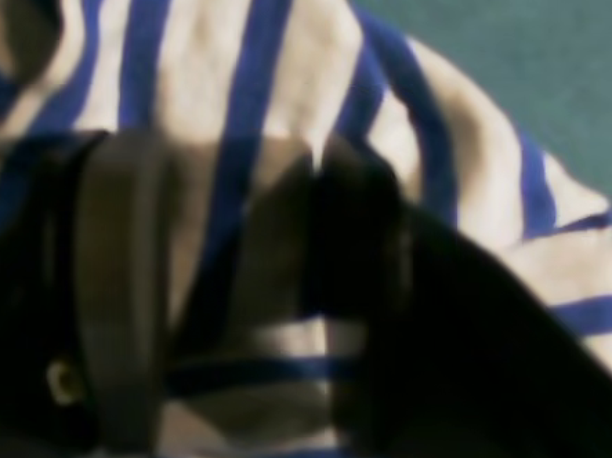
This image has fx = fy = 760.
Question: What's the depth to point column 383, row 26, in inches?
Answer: I'd say 4.6 inches.

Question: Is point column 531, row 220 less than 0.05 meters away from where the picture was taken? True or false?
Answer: false

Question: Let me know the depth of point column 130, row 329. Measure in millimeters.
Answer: The camera is 81 millimeters from point column 130, row 329.

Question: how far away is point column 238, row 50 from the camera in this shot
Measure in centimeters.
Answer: Maybe 10.1 centimeters.

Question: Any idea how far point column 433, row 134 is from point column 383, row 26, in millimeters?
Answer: Best guess: 18 millimeters.

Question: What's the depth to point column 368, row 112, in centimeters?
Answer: It's roughly 10.6 centimeters from the lens.

